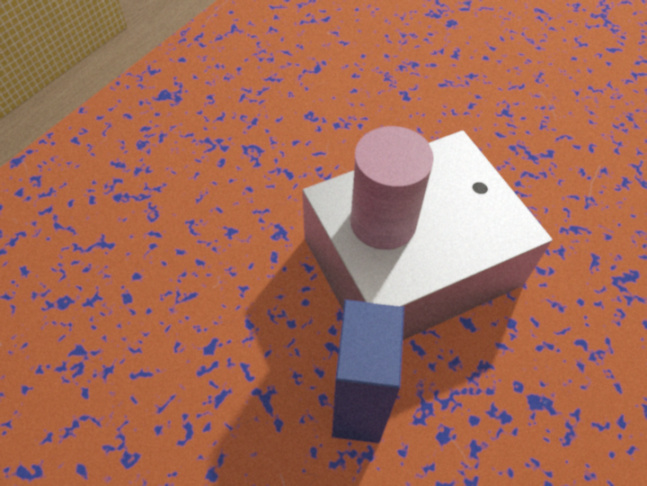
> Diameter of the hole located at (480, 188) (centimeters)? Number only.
1.1
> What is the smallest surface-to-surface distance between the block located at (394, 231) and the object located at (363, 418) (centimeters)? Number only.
1.3
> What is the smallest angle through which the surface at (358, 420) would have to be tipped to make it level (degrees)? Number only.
90
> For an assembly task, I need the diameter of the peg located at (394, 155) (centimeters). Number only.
4.2
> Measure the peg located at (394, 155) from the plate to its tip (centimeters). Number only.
6.1
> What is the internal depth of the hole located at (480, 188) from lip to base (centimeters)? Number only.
0.9
